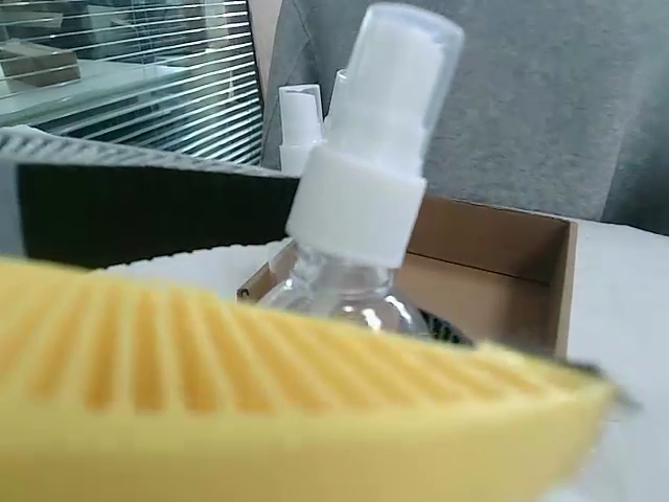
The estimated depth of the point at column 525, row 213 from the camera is 322 millimetres.
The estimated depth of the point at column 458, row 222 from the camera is 345 millimetres.
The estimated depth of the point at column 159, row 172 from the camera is 87 millimetres.
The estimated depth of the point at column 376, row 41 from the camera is 98 millimetres.
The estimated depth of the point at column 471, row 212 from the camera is 337 millimetres.
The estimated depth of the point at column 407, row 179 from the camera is 106 millimetres.
